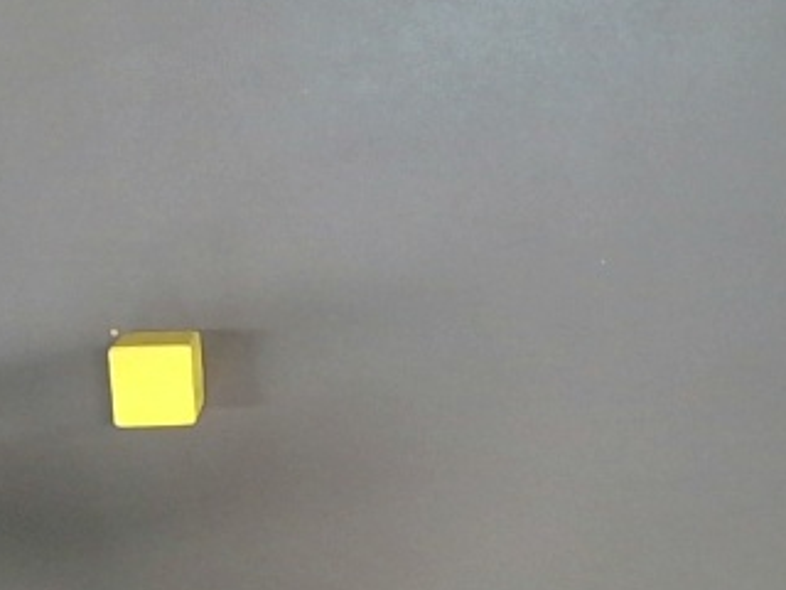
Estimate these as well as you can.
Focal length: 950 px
**In this image, is the yellow block narrower than 3 cm? Reply YES or NO.**
NO

